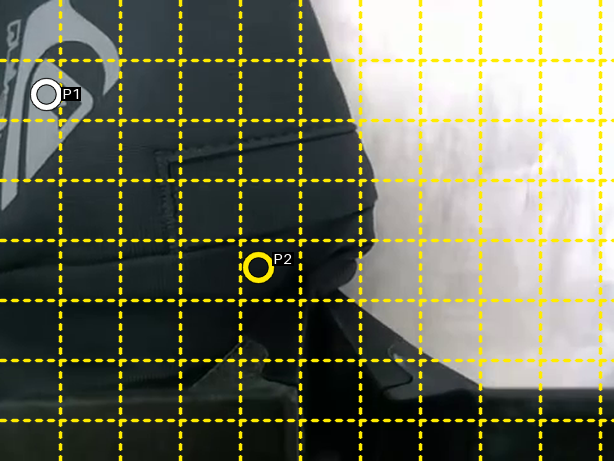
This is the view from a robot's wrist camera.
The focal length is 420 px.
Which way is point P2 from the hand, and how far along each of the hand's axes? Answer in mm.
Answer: 14 mm to the left, 11 mm up and 0 mm back
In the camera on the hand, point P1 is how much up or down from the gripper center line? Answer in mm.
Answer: 53 mm up
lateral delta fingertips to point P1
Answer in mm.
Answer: 71 mm to the left
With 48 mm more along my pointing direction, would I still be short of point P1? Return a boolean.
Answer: False
